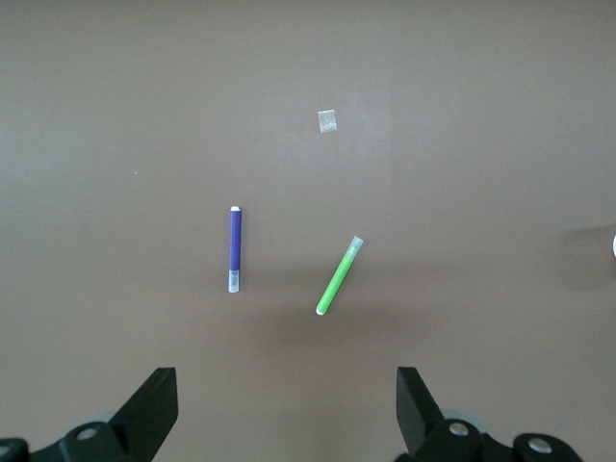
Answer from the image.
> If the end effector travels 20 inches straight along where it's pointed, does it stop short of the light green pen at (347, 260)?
No
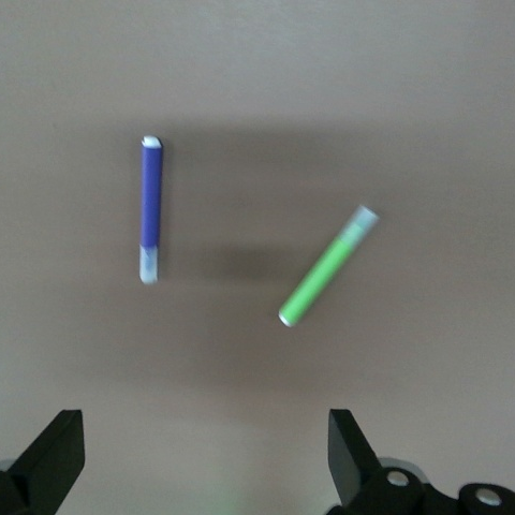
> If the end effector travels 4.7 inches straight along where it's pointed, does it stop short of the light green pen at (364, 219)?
Yes
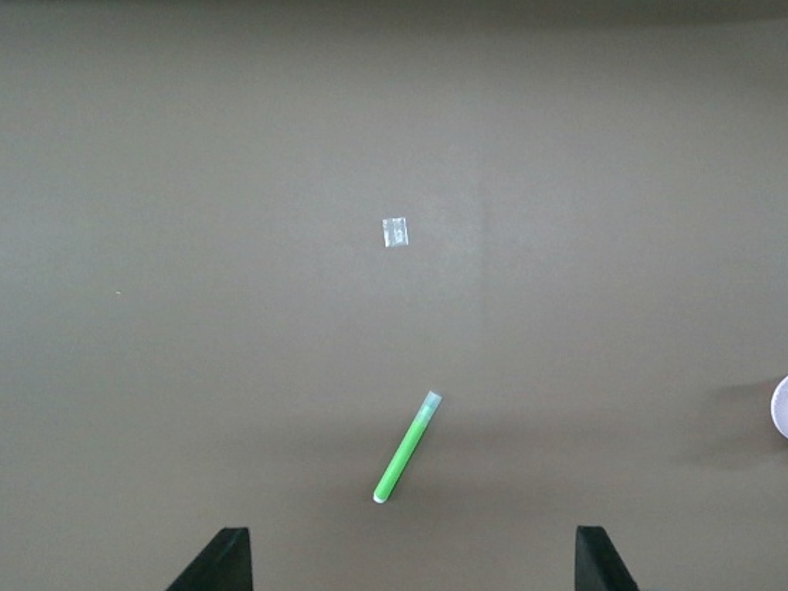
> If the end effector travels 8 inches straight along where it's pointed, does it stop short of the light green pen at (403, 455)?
Yes
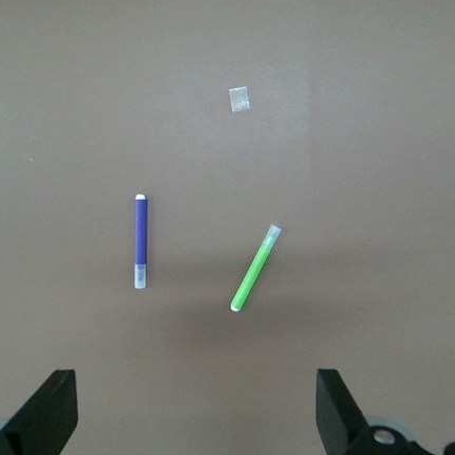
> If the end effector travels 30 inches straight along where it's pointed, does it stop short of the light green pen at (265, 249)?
No
